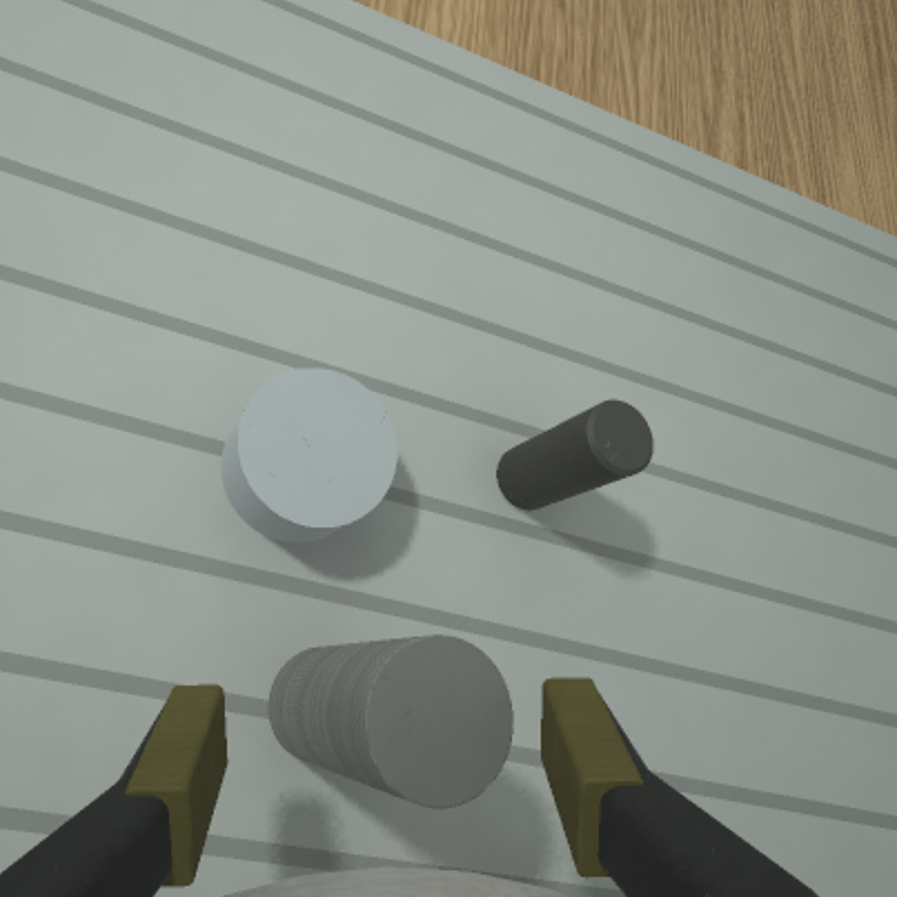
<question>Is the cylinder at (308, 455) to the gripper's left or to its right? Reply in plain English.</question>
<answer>For alignment with the cylinder at (308, 455), the direction of travel is left.</answer>
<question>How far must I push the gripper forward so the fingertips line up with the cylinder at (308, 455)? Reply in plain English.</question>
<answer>Projected onto the approach axis, the distance from the fingertips to the cylinder at (308, 455) comes to 2.5 inches.</answer>
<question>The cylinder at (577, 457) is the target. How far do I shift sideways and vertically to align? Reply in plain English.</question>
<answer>Along its own axes, the gripper should go toward the cylinder at (577, 457) by 2.0 inches to the right and 1.2 inches up.</answer>
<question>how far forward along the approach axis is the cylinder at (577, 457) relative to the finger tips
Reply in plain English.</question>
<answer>In the gripper's forward direction, the gap from the tips to the cylinder at (577, 457) measures 2.7 inches.</answer>
